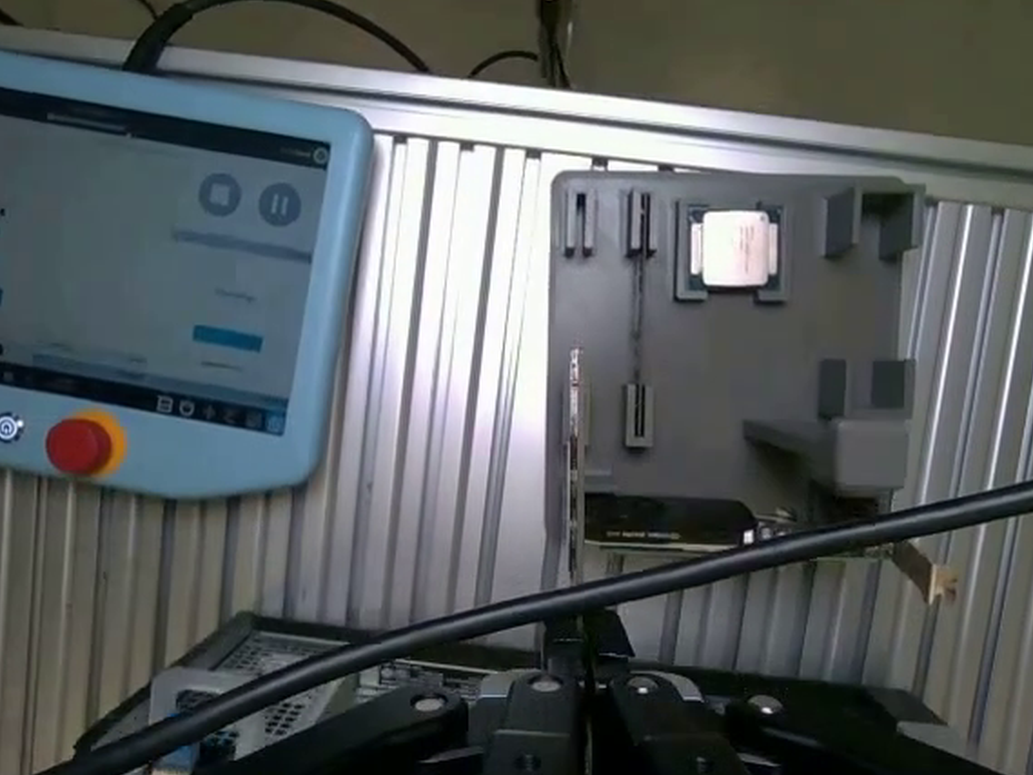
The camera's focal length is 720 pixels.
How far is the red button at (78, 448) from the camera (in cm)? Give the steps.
Actual size ≈ 2.9 cm
Edge pixels: (78, 420), (78, 474)
Size in pixels = 474 − 420 = 54 px
Depth = focal length × actual size / size in pixels = 720 × 2.9 / 54 = 38.7 cm
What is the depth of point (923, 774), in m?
0.086
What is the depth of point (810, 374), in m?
0.423
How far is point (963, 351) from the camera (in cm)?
42.9
